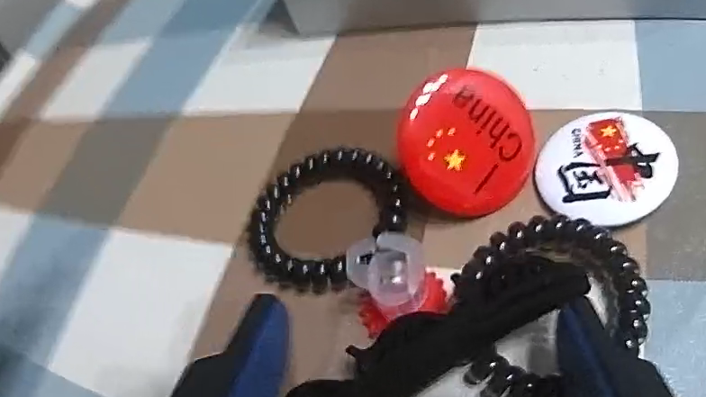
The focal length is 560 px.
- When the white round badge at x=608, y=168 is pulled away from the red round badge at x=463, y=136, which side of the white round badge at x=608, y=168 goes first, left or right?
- Right.
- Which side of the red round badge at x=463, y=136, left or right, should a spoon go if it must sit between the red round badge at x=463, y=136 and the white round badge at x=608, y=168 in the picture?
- Right.
